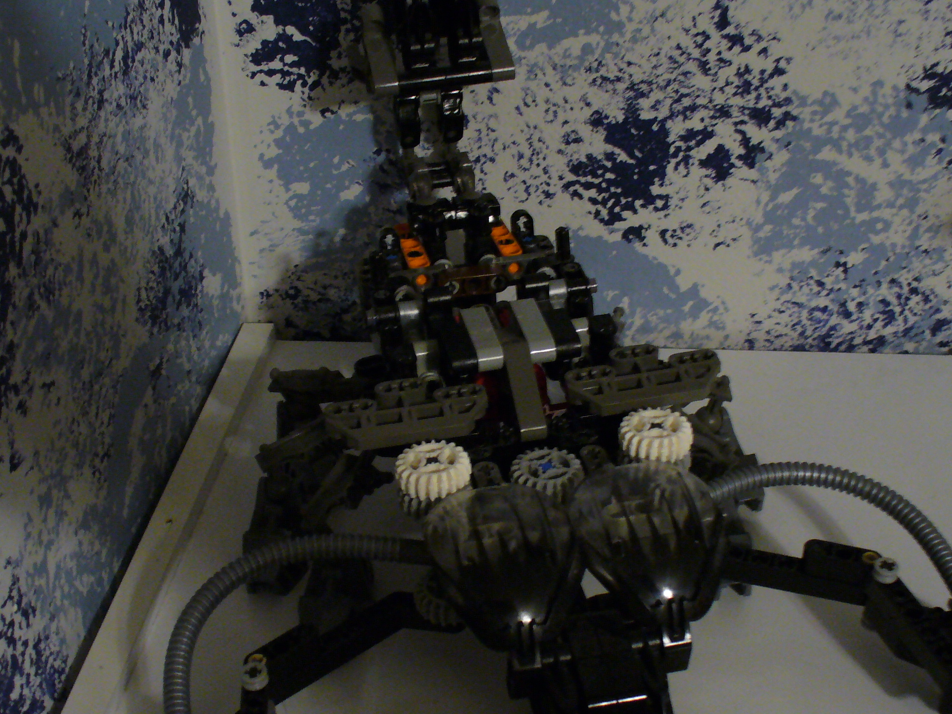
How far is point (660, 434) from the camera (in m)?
0.419
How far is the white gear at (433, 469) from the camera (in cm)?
41.4
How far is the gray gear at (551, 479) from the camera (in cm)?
42.1
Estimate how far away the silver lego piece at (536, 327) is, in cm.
45.4
